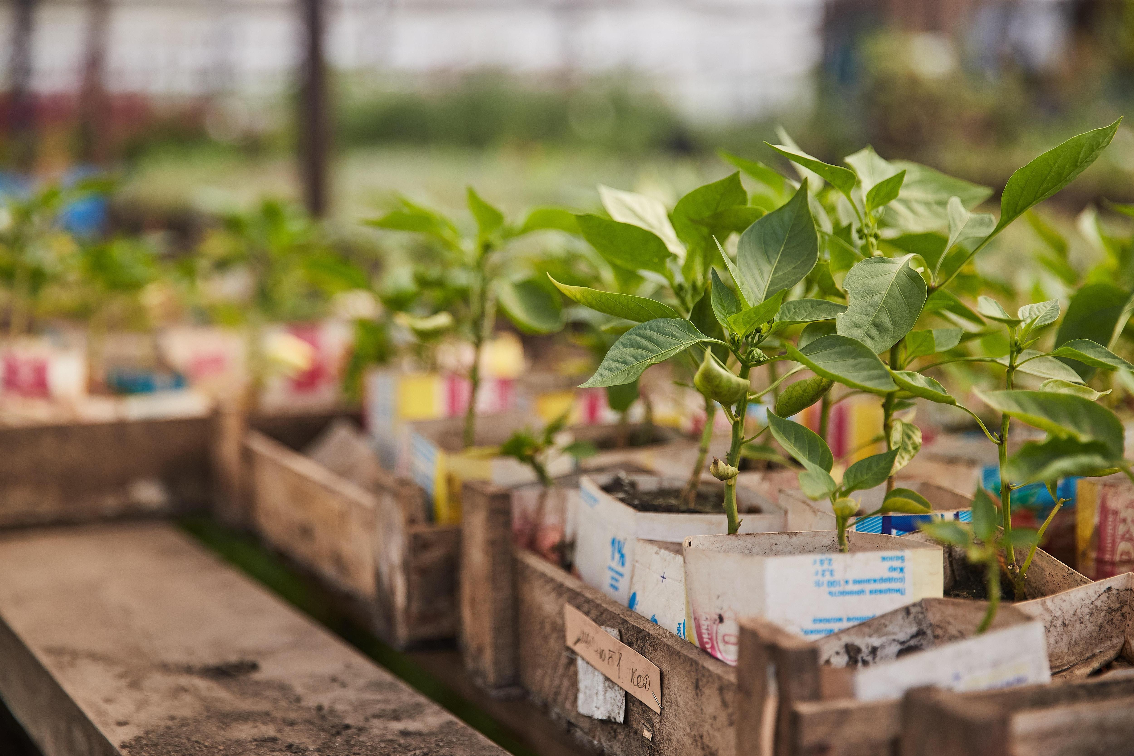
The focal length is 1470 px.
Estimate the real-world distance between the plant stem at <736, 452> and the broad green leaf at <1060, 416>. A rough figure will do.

~0.12 m

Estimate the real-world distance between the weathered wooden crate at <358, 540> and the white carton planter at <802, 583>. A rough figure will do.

~0.34 m

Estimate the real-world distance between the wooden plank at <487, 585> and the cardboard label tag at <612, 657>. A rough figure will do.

~0.11 m

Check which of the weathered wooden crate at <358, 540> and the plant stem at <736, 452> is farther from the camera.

the weathered wooden crate

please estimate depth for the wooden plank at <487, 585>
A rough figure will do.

~0.67 m

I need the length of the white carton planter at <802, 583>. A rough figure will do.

~0.09 m

